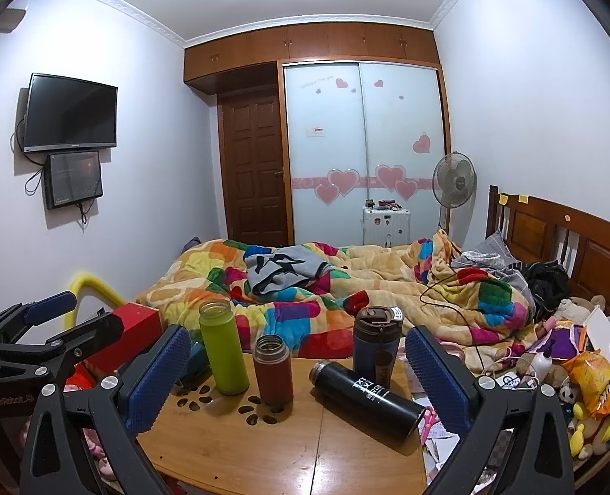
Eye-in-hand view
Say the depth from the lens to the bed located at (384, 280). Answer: About 95.3 centimeters.
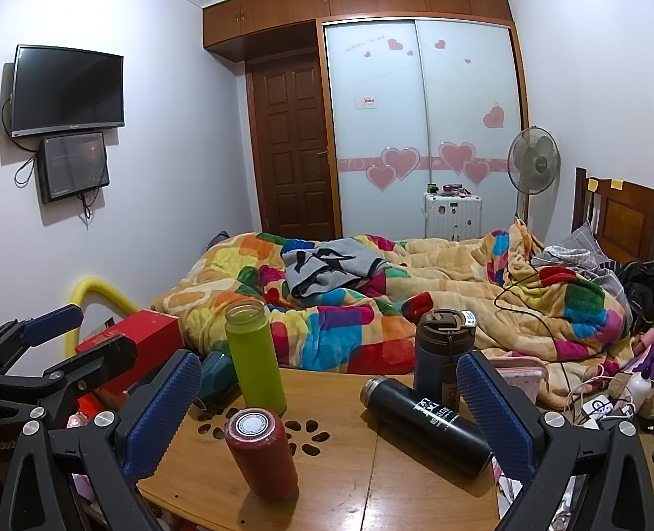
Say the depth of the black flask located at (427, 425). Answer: About 32.3 centimeters.
